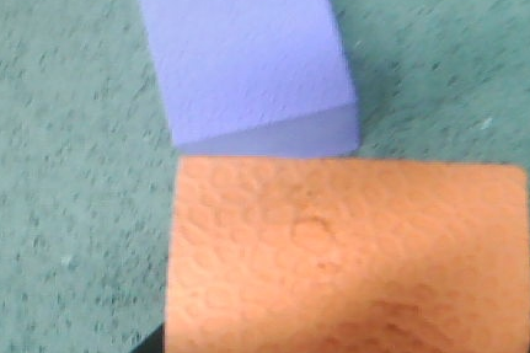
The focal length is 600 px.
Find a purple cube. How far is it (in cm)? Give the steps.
Location: (245, 46)
Opposite edges: (159, 84), (341, 41)
Size in pixels = sqrt((341 - 159)^2 + (84 - 41)^2) = 187 px
Actual size ≈ 6.0 cm
Distance = focal length * actual size / size in pixels = 600 * 6.0 / 187 = 19.3 cm
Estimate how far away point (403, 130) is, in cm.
24.8
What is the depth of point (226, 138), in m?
0.192
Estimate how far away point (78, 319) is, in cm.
24.2
